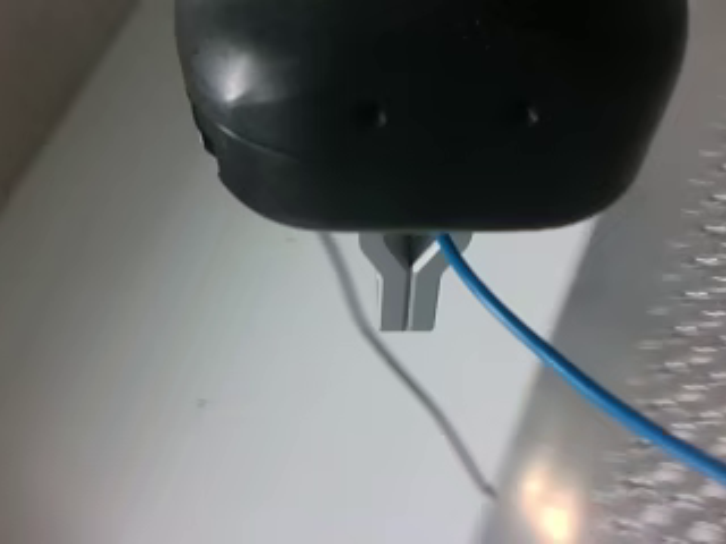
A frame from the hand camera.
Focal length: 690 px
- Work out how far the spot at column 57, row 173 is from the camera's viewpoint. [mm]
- 2082mm.
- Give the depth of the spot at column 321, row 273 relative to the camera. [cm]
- 140.8cm.
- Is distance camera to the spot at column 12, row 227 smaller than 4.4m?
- Yes.
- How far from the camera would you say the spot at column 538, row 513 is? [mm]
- 327mm.
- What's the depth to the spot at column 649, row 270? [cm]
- 36.5cm.
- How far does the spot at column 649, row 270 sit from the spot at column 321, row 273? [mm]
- 1070mm.
